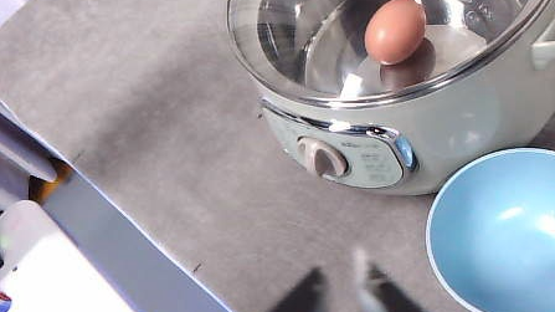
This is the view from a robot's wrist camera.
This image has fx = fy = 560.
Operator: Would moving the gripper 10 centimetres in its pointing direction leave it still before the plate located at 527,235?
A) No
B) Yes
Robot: B)
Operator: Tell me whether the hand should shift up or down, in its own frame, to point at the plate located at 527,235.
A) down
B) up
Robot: A)
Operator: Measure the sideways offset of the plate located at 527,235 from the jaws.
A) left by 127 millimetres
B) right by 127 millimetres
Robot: B)
